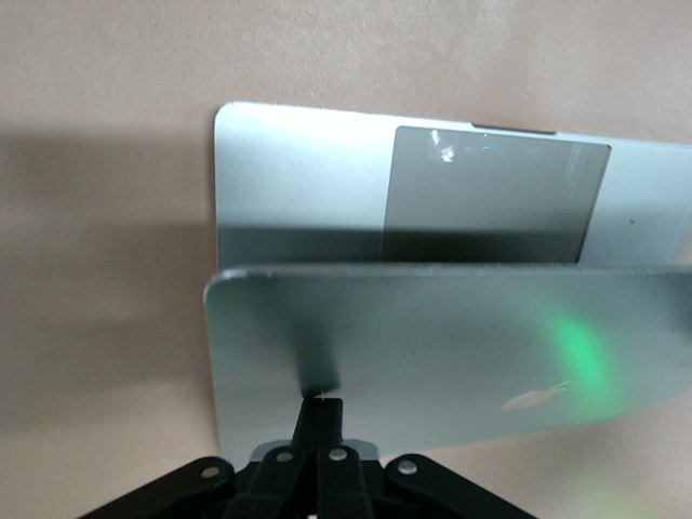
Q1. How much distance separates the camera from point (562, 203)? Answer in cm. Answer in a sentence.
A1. It's roughly 25.0 centimeters from the lens.

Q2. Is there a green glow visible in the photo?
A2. Yes, a green glow is visible on the right side of the silver panel nearest the gripper.

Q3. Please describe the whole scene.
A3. A partly open silver laptop rests on a plain beige surface, with its trackpad visible beyond the edge of its lid. A black gripper with metal screws reaches in from the bottom of the view, close to the lid. A green glow and a small pale carrot-shaped mark appear on the lid, and soft shadows fall across the surface to the left.

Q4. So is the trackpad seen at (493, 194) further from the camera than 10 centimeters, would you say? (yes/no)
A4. Yes

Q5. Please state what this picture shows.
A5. The picture shows a black gripper in front of a partly open silver laptop on a beige surface.

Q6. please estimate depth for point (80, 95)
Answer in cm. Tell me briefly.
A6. Approximately 16.7 centimeters.

